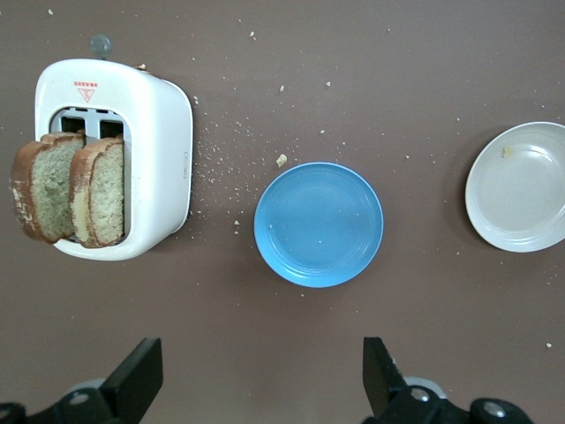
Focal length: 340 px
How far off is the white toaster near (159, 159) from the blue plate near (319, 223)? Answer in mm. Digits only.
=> 261
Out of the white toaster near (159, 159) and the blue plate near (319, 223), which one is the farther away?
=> blue plate
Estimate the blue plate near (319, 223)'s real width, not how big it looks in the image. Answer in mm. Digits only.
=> 198
